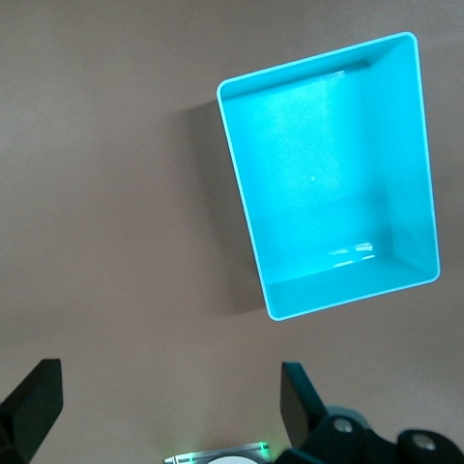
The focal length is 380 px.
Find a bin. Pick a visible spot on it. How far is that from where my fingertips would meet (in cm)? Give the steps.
Where the fingertips would meet: pixel (174, 369), depth ≈ 16.4 cm
Bin: pixel (352, 290), depth ≈ 52.9 cm
Forward = object depth - fingertip depth = 52.9 - 16.4 = 36.5 cm
Right of the fingertips ≈ 22.8 cm
Down from the fingertips ≈ 2.1 cm
Straight-line distance = √(forward² + right² + down²) = √(36.5² + 22.8² + 2.1²) = 43.1 cm
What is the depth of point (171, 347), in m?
0.632
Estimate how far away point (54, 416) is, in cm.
14.3
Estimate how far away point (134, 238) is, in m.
0.586
